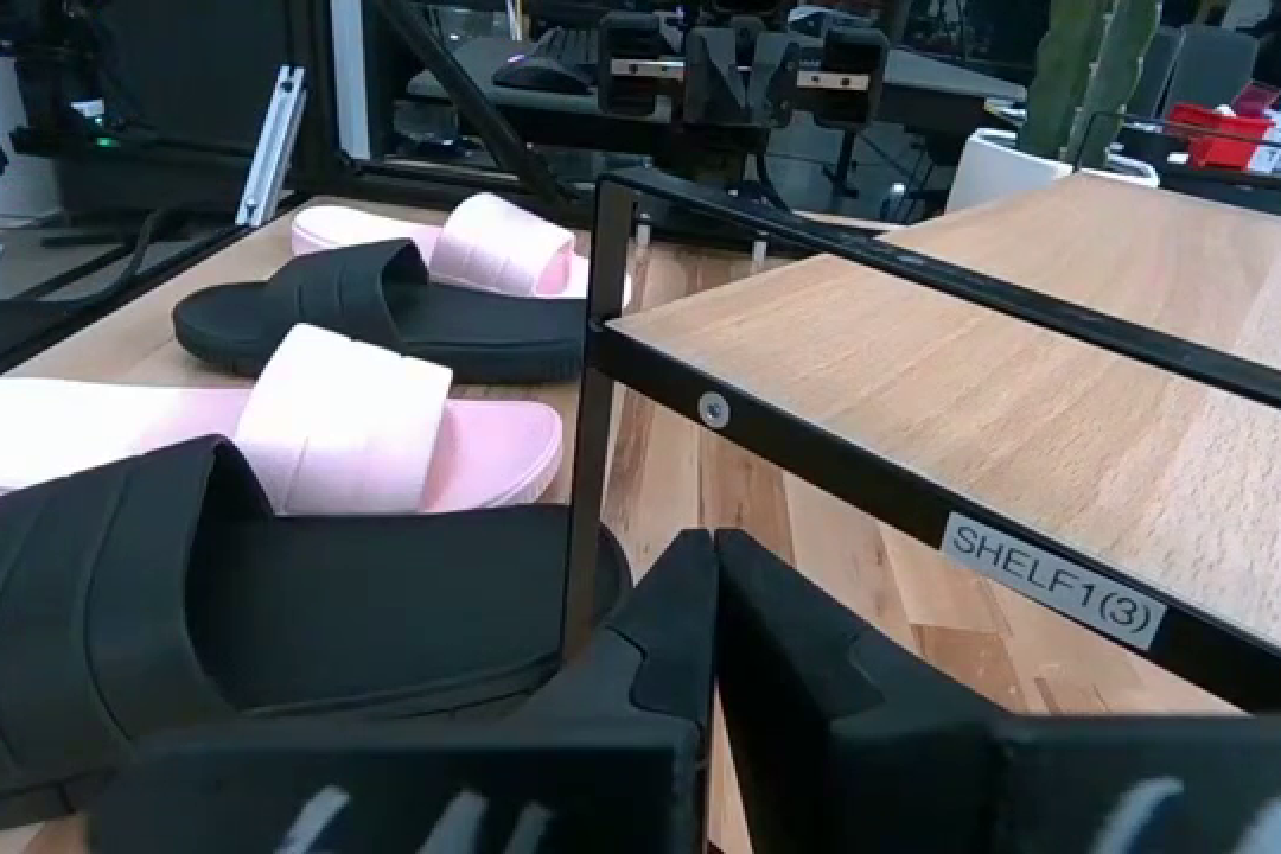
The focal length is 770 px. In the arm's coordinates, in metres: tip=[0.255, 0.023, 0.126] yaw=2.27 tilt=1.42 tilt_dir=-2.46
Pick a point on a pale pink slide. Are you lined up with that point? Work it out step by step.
Pale pink slide: pixel (352, 430)
Going straight down, the gripper lands at: (718, 579)
Offset right in the picture ≈ -0.112 m
Offset up in the picture ≈ 0.168 m
Picture right, in the arm's axes = (cos(yaw), sin(yaw)) = (cos(2.27), sin(2.27)) = (-0.644, 0.765)
Picture up, in the arm's axes = (-sin(yaw), cos(yaw)) = (-0.765, -0.644)
Move = offset right × picture right + offset up × picture up = -0.112 × (-0.644, 0.765) + 0.168 × (-0.765, -0.644) = (-0.056, -0.194) m
Goal = tip + move = (0.255, 0.023) + (-0.056, -0.194) = (0.199, -0.171) m
Length of the move = √((-0.056)² + (-0.194)²) = 0.202 m
Lined up (within 0.02 m)? 0.202 ≥ 0.02, so no
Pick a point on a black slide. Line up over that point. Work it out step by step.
Black slide: pixel (129, 608)
Going straight down, the gripper lands at: (718, 579)
Offset right in the picture ≈ -0.139 m
Offset up in the picture ≈ 0.069 m (measured parallel to the ground, though from here the point appears below the landing spot)
Picture right, in the arm's axes = (cos(yaw), sin(yaw)) = (cos(2.27), sin(2.27)) = (-0.644, 0.765)
Picture up, in the arm's axes = (-sin(yaw), cos(yaw)) = (-0.765, -0.644)
Move = offset right × picture right + offset up × picture up = -0.139 × (-0.644, 0.765) + 0.069 × (-0.765, -0.644) = (0.037, -0.151) m
Goal = tip + move = (0.255, 0.023) + (0.037, -0.151) = (0.292, -0.128) m
Length of the move = √(0.037² + (-0.151)²) = 0.155 m
Already lined up (within 0.02 m)? 0.155 ≥ 0.02, so no
